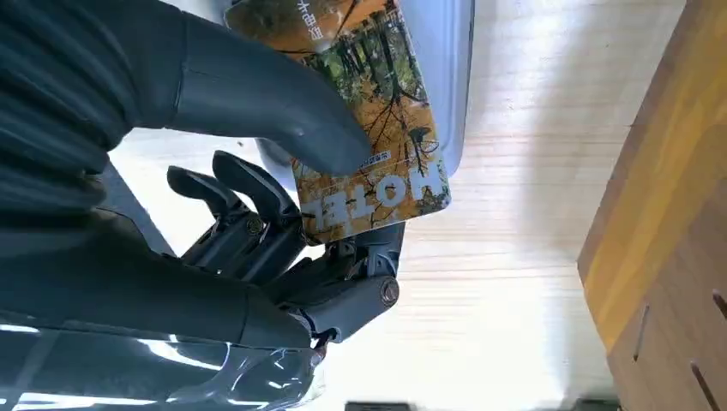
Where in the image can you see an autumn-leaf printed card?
[370, 128]

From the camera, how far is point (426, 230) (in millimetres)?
244

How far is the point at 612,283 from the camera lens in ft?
0.625

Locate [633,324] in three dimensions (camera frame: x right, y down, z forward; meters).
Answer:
(0.124, 0.053, 0.169)

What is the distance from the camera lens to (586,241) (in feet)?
0.737

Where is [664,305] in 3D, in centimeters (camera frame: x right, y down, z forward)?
(12.0, 3.9, 14.6)

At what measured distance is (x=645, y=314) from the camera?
16.0cm

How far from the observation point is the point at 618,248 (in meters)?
0.186

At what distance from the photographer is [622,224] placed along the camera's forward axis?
0.597 feet

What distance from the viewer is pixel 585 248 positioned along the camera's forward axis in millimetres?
228

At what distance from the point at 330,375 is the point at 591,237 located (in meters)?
0.310

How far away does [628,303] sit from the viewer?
0.174 m
